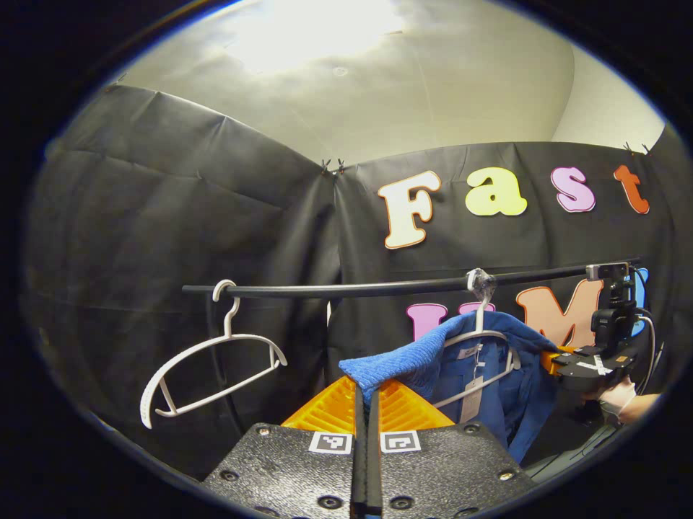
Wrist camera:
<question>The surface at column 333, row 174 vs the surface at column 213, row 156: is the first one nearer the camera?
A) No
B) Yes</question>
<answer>A</answer>
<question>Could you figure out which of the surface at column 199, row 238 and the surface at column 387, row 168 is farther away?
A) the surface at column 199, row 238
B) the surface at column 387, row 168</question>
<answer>B</answer>
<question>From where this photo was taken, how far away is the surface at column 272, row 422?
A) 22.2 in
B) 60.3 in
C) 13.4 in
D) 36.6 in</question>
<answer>A</answer>
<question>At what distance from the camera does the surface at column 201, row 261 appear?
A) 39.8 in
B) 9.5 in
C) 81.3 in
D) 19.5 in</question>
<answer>D</answer>
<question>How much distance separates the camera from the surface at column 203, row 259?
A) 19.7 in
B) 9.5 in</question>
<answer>A</answer>
